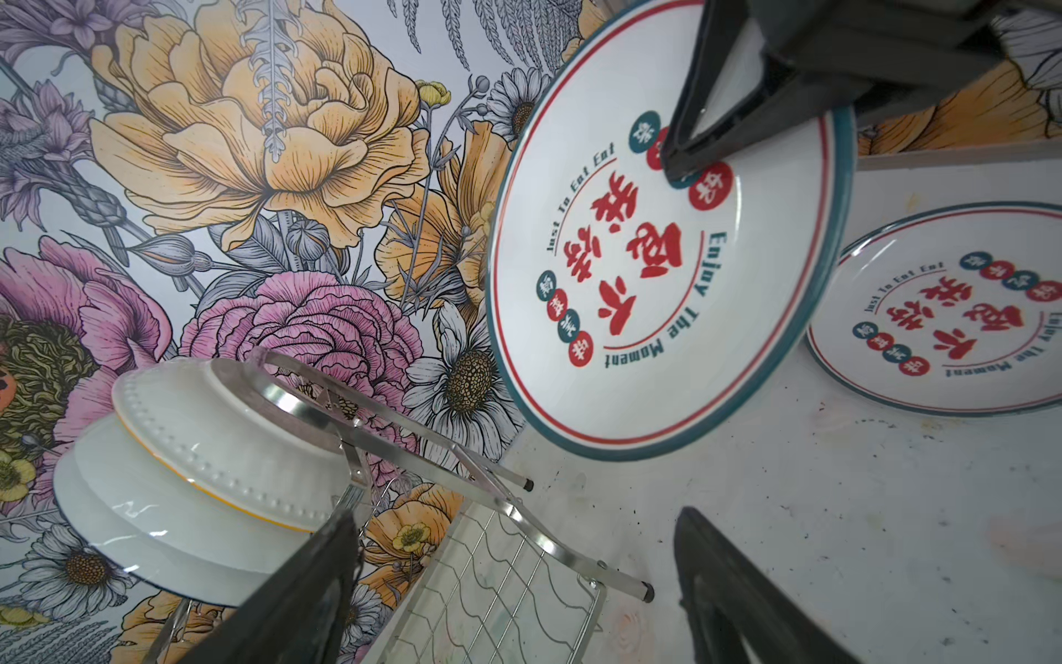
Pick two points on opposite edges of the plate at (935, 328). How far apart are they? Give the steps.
Physical span ≈ 18.8 cm
Opposite edges: (934, 210), (934, 414)
Span in the image = 414 - 210 = 204 px
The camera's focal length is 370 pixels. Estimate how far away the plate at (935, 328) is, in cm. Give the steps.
Depth = focal length × physical span / span in the image = 370 × 18.8 / 204 = 34.1 cm
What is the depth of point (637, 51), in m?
0.178
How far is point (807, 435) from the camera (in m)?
0.357
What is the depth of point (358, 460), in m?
0.255
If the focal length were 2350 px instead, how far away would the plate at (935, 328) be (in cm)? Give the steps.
Depth = focal length × physical span / span in the image = 2350 × 18.8 / 204 = 216.6 cm
